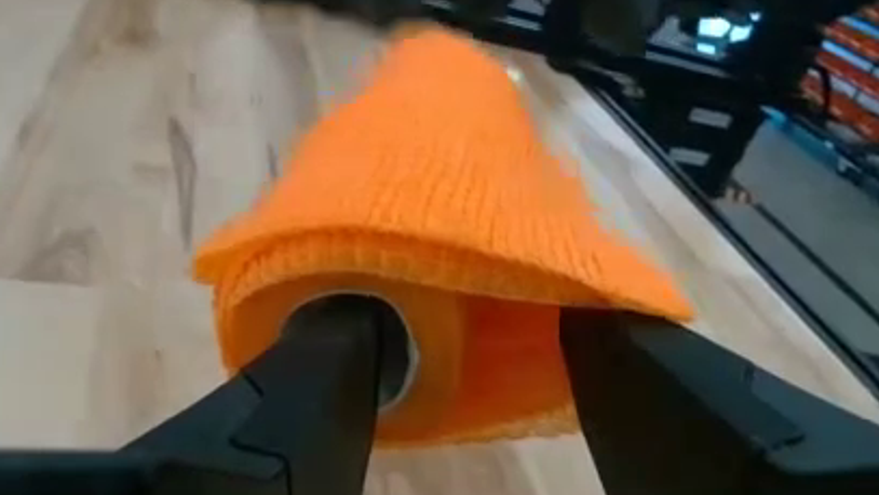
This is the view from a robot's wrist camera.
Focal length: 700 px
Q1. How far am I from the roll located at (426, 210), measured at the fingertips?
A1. ~2.8 cm

